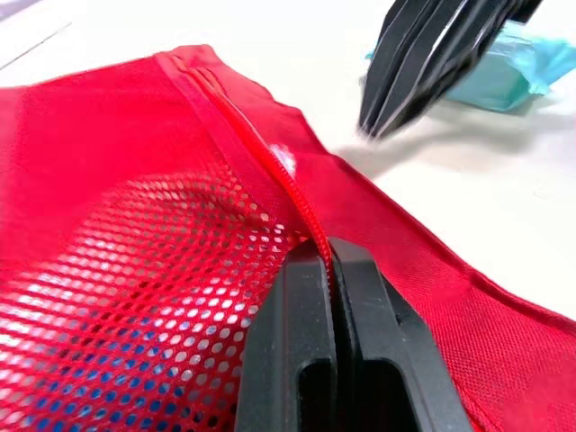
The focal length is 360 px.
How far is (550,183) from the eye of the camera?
163 mm

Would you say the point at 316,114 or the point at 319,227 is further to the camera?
the point at 316,114

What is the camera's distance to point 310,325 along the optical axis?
0.061 metres

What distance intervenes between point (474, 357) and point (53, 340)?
0.124m

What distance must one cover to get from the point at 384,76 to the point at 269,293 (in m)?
0.092

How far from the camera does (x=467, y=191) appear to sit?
0.550ft

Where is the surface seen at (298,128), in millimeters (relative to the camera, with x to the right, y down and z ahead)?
(5, -53, 213)

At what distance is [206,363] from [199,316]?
0.015 metres

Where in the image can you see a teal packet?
(504,76)

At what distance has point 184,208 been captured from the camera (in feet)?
0.463

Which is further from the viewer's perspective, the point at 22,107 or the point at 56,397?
the point at 22,107

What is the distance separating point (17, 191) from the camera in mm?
149

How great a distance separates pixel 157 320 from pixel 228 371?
0.096 feet

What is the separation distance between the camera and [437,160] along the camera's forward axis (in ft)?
0.609

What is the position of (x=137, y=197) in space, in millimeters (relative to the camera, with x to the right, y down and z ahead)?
(-64, -8, 149)

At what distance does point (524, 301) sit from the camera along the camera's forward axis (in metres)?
0.113

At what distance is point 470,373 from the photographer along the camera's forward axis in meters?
0.094

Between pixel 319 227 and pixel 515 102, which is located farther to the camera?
pixel 515 102
